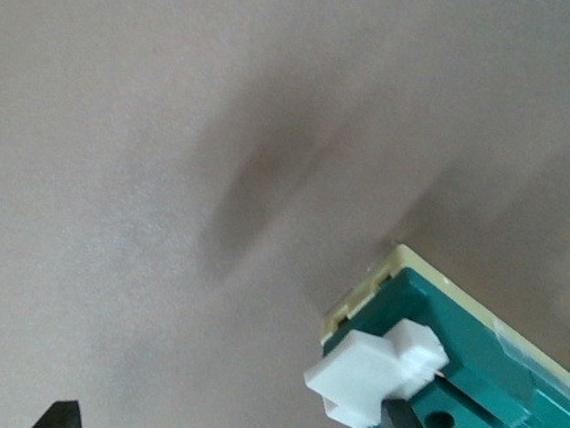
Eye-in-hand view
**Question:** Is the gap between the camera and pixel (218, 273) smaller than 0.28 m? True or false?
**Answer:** true

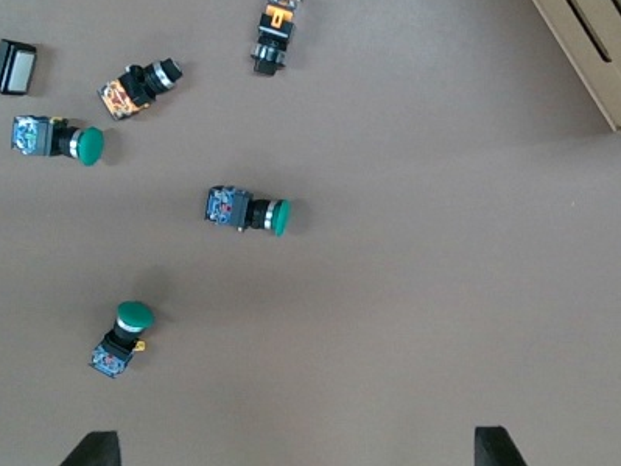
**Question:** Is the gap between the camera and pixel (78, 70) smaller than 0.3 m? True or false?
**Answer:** false

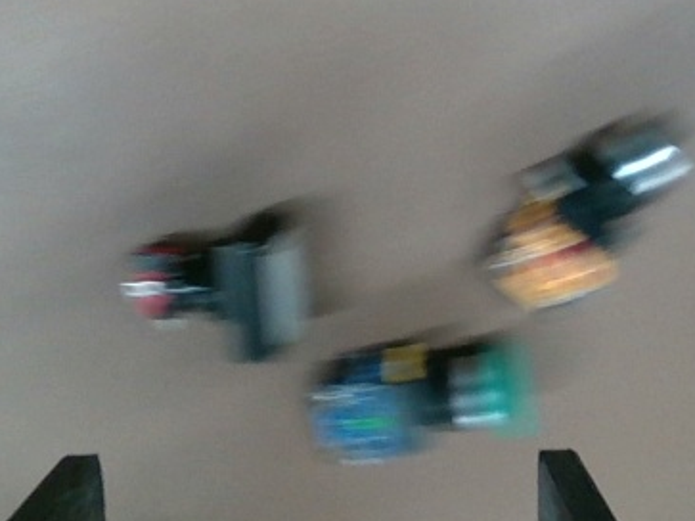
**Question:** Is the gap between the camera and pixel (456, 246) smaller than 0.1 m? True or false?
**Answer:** false

